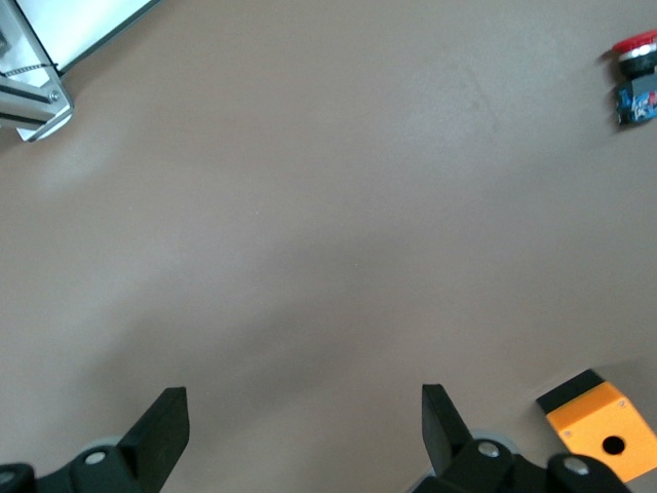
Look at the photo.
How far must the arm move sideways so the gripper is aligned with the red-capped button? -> right: 11.8 in
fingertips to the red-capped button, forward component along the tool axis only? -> approx. 8.9 in
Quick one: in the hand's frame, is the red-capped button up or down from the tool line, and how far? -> up: 8.8 in
